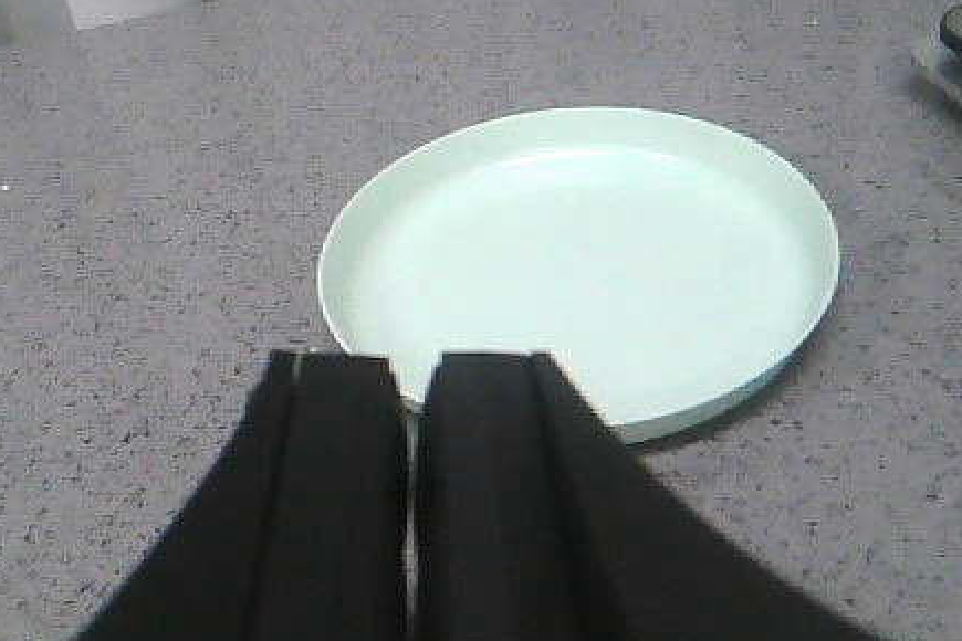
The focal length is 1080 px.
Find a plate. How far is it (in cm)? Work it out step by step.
Location: (642, 246)
Opposite edges: (333, 228), (827, 304)
Span in the image = √((827 - 333)² + (304 - 228)²) = 500 px
Physical span ≈ 18.0 cm
Depth = focal length · physical span / span in the image = 1080 · 18.0 / 500 = 38.9 cm
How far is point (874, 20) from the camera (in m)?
0.533
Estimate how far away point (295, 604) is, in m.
0.077
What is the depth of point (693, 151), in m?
0.438
